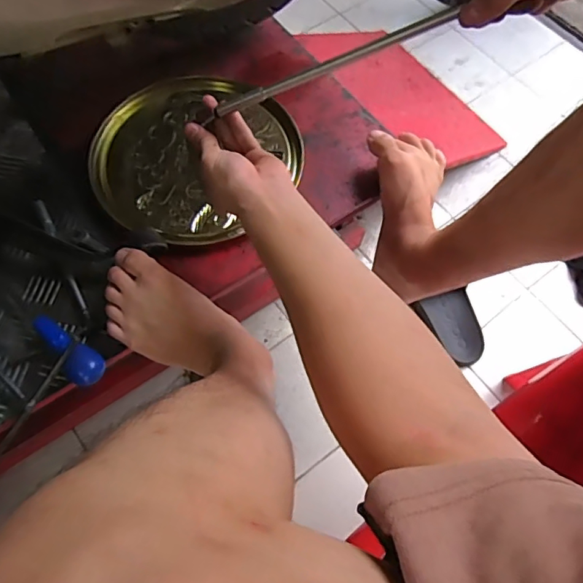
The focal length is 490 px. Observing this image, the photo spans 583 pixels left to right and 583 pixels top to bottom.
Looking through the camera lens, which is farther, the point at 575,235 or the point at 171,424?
the point at 575,235

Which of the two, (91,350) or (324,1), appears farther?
(324,1)

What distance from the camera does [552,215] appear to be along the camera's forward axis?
41.5cm

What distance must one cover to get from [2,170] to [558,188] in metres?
0.630

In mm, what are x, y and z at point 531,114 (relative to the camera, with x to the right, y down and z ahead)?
(544, -402, 1107)

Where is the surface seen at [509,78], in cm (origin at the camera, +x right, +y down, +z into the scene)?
(50.6, -49.3, 112.9)

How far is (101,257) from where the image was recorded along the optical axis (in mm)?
538

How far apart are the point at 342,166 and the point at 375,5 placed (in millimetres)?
839

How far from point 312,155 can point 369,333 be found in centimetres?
40.8

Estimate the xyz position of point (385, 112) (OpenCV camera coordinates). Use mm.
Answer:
(183, -350, 954)

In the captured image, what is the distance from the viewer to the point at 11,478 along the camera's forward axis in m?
0.769

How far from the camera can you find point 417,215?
1.907 feet

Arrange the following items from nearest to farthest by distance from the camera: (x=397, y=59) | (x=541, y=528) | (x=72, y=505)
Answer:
1. (x=72, y=505)
2. (x=541, y=528)
3. (x=397, y=59)

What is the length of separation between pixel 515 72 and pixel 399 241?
81.4 centimetres

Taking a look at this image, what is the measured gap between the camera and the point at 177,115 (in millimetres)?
654

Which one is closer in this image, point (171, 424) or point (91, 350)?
point (171, 424)

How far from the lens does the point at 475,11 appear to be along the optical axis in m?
0.357

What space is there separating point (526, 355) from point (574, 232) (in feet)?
1.738

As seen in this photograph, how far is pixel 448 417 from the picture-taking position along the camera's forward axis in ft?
0.814

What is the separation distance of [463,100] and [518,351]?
23.05 inches

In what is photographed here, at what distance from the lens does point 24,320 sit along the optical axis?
0.535 metres

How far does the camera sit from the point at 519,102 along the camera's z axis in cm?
111.8

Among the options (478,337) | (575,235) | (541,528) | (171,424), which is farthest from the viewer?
(478,337)
